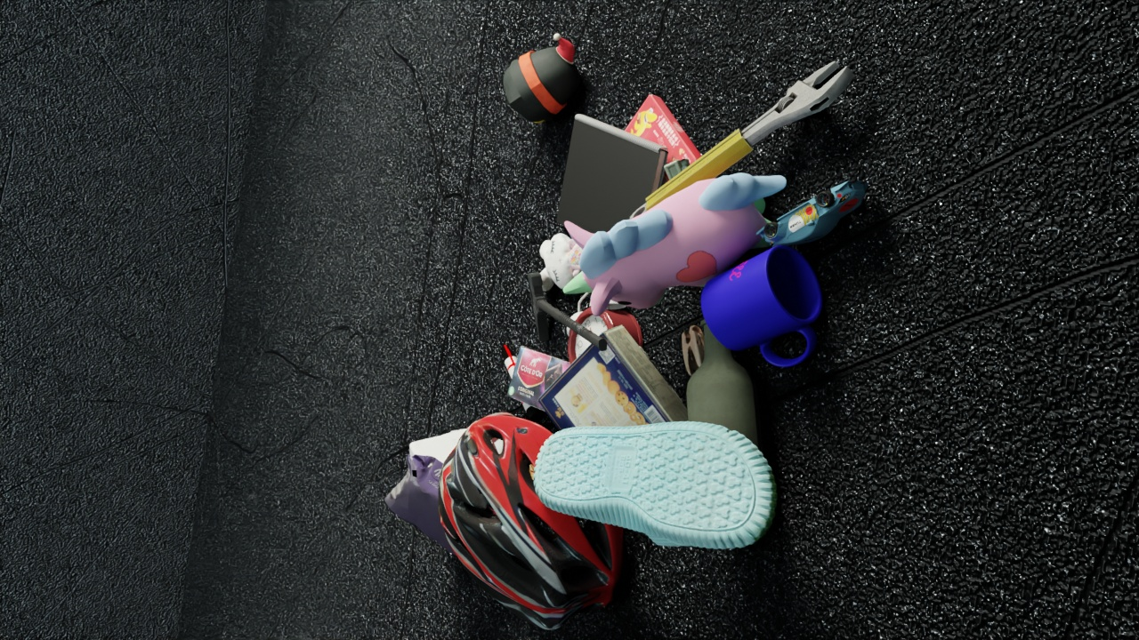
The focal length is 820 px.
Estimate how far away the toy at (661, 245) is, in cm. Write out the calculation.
Edge pixels: (578, 244), (786, 181)
True size ≈ 22.1 cm
Size in the image = sqrt((786 - 578)^2 + (244 - 181)^2) = 217 px
Distance from the camera = focal length * true size / size in the image = 820 * 22.1 / 217 = 83.5 cm
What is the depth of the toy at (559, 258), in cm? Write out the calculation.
Edge pixels: (562, 232), (562, 289)
True size ≈ 7.7 cm
Size in the image = 289 - 232 = 57 px
Distance from the camera = focal length * true size / size in the image = 820 * 7.7 / 57 = 110.8 cm
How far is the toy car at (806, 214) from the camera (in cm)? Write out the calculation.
Edge pixels: (763, 242), (866, 184)
True size ≈ 11.0 cm
Size in the image = sqrt((866 - 763)^2 + (242 - 184)^2) = 118 px
Distance from the camera = focal length * true size / size in the image = 820 * 11.0 / 118 = 76.4 cm
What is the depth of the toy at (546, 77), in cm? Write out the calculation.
Edge pixels: (504, 96), (575, 52)
True size ≈ 11.6 cm
Size in the image = sqrt((575 - 504)^2 + (96 - 52)^2) = 84 px
Distance from the camera = focal length * true size / size in the image = 820 * 11.6 / 84 = 113.2 cm
